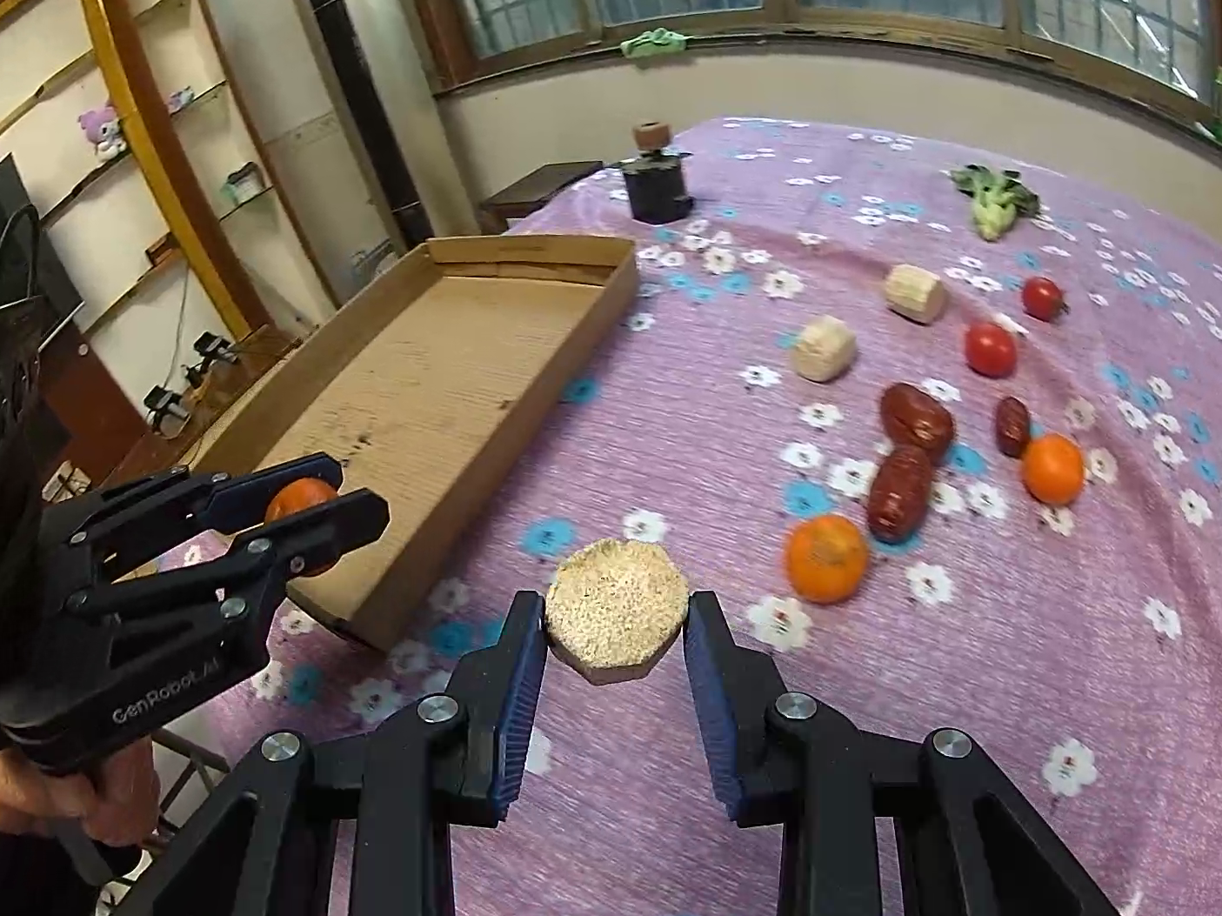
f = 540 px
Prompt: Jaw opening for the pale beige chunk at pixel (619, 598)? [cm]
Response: Roughly 3.0 cm.

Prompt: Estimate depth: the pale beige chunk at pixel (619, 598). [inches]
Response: Roughly 4.5 in.

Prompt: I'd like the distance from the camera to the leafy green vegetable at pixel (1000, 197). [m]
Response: Roughly 0.349 m.

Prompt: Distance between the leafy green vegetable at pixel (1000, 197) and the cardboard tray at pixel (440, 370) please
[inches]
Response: Roughly 20.0 in.

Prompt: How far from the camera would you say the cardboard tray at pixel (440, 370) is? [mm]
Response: Roughly 342 mm.

